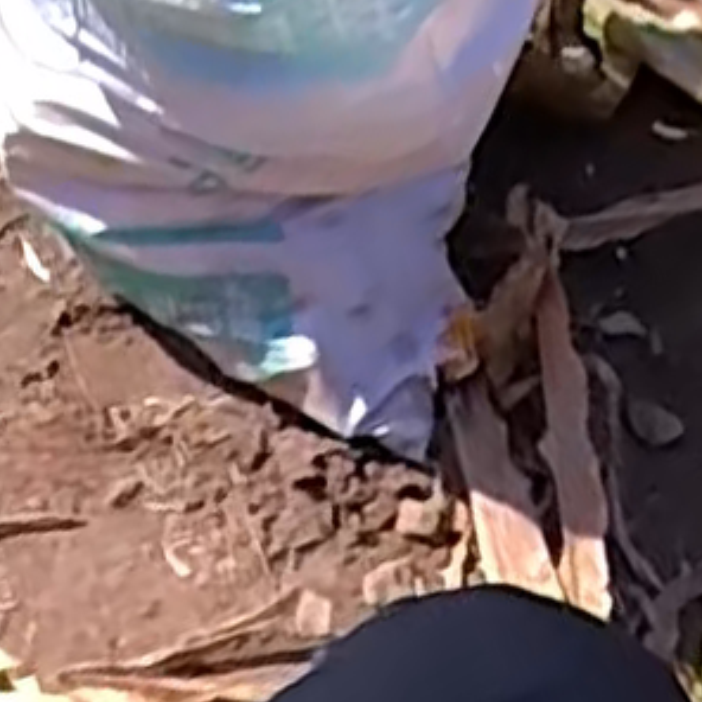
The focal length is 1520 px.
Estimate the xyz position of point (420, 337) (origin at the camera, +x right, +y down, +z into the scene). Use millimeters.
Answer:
(45, -9, 999)

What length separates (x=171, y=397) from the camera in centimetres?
104.3

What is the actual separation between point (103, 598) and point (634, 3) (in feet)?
2.07

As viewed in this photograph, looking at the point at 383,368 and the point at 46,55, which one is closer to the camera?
the point at 46,55

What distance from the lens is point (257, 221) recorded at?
3.090 ft

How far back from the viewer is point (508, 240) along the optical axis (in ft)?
3.54

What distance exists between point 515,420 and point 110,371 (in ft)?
0.91

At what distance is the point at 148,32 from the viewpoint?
2.422 ft

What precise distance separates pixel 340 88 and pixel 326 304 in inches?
9.40

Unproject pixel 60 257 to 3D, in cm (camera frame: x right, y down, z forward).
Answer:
(-20.8, -6.7, 108.2)

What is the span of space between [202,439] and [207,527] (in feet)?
0.20

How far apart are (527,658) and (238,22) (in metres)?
0.32

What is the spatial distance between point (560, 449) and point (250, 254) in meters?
0.23

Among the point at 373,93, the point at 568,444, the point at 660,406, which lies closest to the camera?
the point at 373,93

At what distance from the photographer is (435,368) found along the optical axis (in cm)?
101.0

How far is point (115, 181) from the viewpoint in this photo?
0.91 metres

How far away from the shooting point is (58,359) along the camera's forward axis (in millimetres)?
1050

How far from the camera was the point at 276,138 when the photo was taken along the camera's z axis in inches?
31.61

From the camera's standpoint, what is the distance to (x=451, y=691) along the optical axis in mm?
503

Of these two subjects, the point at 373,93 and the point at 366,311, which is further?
the point at 366,311

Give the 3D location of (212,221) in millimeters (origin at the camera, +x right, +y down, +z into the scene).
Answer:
(-86, -80, 937)

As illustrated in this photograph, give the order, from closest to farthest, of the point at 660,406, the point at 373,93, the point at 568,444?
the point at 373,93 → the point at 568,444 → the point at 660,406

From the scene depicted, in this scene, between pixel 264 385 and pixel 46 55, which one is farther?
pixel 264 385
